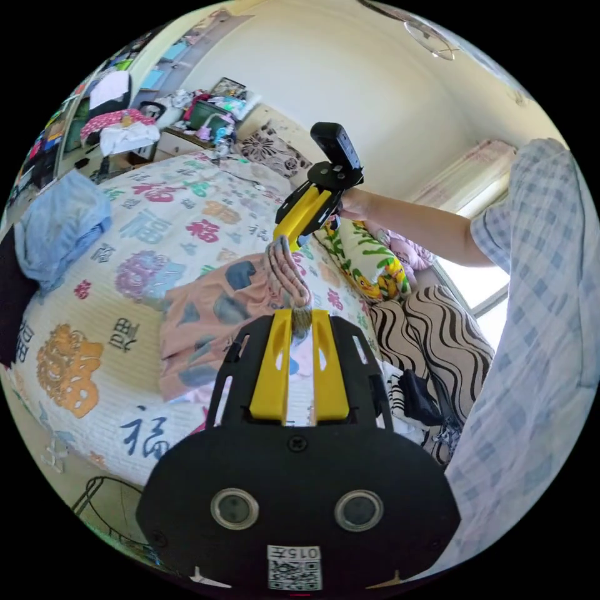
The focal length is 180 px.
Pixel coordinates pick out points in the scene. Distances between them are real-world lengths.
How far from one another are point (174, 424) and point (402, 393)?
0.61m

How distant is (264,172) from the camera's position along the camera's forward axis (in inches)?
40.16

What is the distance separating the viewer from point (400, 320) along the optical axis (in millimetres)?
841

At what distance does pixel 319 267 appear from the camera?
0.84m

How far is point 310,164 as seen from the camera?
121.4 centimetres

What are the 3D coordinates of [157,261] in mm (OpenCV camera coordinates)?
(-335, -103, 317)

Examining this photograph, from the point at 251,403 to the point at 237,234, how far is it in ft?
2.01

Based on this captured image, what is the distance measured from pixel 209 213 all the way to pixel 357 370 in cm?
67.5

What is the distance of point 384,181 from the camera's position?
140.2 centimetres

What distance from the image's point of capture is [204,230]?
46.4 cm

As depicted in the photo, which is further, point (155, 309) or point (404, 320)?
point (404, 320)

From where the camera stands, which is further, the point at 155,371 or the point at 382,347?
the point at 382,347

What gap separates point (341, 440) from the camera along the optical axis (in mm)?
46

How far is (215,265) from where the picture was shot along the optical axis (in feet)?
1.41

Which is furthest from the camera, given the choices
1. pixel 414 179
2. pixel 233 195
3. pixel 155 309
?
pixel 414 179

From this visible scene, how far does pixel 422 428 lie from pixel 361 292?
778mm

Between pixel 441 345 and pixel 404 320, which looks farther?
pixel 404 320

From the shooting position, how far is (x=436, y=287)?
32.53 inches

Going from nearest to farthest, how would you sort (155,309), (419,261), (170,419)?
(170,419)
(155,309)
(419,261)

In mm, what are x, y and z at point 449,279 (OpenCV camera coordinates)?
(1058, -189, 982)

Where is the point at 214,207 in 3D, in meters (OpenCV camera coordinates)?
(-0.337, -0.379, 0.560)

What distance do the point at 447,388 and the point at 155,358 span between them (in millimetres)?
939

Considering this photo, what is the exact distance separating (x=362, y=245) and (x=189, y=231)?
0.84 m
